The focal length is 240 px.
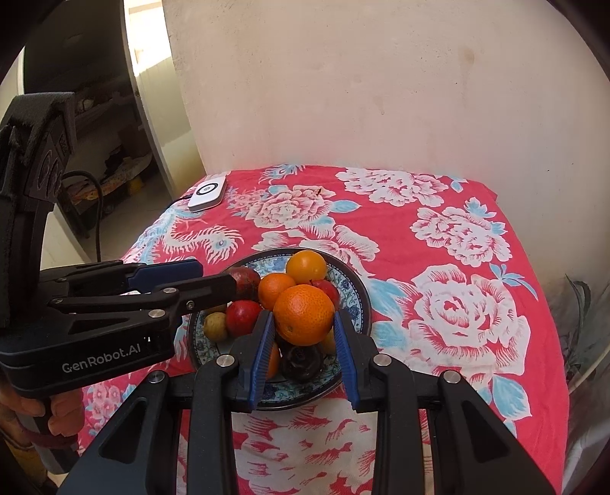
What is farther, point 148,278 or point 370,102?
point 370,102

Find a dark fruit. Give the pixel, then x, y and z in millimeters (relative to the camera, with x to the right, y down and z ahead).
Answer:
[301,361], at (-2, 63, 131)

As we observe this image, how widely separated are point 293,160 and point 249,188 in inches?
3.79

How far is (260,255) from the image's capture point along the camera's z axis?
0.746 ft

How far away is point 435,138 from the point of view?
300 mm

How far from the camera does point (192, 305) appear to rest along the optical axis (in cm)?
11.3

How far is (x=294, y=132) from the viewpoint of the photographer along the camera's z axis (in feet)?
1.20

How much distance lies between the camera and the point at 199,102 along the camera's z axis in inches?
13.87

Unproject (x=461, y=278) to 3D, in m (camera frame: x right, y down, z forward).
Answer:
(0.147, 0.021, 0.186)

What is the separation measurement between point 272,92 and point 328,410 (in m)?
0.43

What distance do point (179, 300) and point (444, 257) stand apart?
0.23 m

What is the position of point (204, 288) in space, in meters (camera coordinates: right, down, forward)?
(-0.058, 0.018, 0.126)

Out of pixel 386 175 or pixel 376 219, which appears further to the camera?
pixel 386 175

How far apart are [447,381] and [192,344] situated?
0.17 meters

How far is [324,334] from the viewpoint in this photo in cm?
11.6

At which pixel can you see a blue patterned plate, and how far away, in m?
(358, 293), 0.179 m

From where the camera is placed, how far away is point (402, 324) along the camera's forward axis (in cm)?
16.6

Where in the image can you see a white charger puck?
(208,194)

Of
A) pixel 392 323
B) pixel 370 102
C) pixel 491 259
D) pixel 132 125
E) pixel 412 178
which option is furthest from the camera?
pixel 132 125

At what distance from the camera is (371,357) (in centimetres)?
7.8
